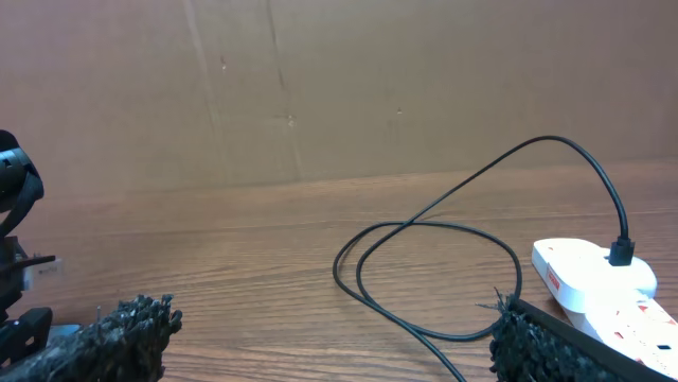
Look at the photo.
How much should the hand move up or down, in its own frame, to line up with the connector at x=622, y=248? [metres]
down: 0.092 m
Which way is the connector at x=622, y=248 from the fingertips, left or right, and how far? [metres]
right: 0.238 m
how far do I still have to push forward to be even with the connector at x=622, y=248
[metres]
0.168 m
